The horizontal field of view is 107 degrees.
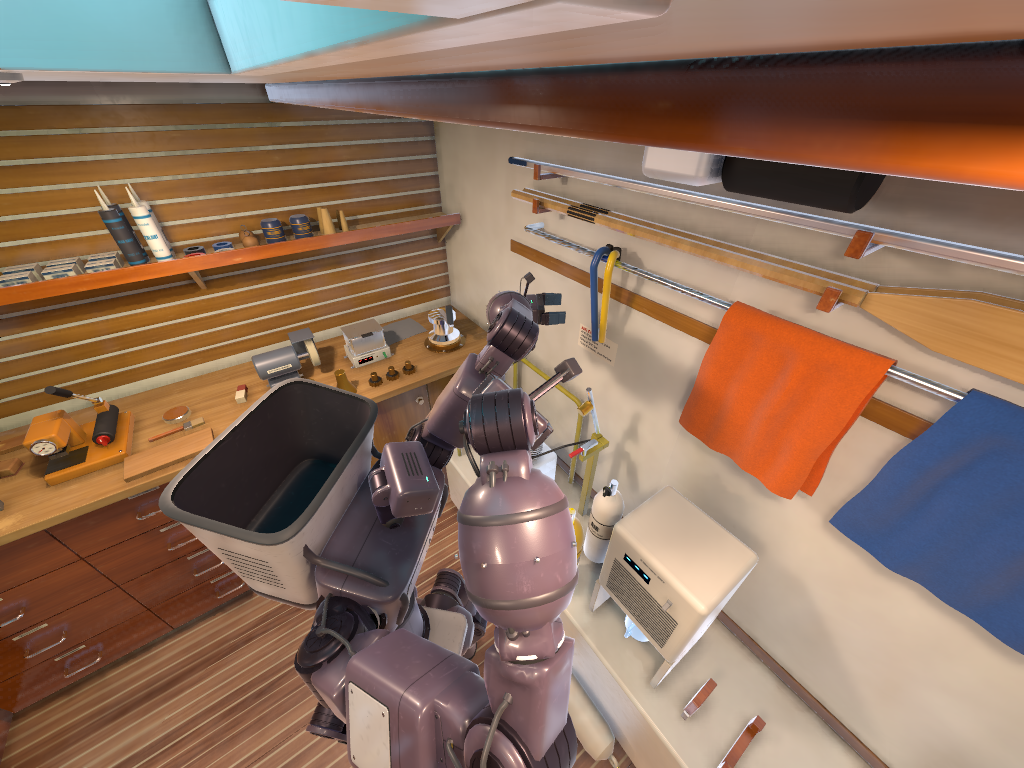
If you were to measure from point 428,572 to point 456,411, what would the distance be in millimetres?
1470

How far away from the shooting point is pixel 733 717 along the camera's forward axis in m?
1.18

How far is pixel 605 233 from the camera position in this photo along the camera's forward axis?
47.89 inches

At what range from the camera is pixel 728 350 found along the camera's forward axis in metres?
0.91

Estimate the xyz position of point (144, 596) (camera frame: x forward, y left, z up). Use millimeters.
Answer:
(1528, 1465, -847)

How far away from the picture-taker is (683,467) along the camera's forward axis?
1.29 m

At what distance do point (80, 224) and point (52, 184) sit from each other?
12.6 cm

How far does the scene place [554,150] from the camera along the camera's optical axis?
126.9 cm

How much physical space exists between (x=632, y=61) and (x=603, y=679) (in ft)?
5.49

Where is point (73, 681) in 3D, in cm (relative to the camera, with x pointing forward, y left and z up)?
(153.3, 175.3, -118.9)

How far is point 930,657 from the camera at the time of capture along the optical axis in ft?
2.89

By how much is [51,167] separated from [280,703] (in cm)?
207.6

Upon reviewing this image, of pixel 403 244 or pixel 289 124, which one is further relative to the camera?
pixel 403 244

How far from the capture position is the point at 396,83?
1.977ft

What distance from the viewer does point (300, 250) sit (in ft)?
5.16

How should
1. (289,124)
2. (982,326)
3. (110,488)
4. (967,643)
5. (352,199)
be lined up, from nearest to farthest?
(982,326)
(967,643)
(110,488)
(289,124)
(352,199)

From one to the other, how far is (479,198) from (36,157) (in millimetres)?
1455

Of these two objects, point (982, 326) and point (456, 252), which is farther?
point (456, 252)

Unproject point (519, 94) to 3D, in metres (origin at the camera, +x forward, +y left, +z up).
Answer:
(0.398, -0.008, 0.300)

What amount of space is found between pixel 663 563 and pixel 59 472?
192.4 centimetres

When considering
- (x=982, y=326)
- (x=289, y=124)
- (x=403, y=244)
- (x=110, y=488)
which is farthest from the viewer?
(x=403, y=244)

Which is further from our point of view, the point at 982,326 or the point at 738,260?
the point at 738,260

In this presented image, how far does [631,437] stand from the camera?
1.45 meters
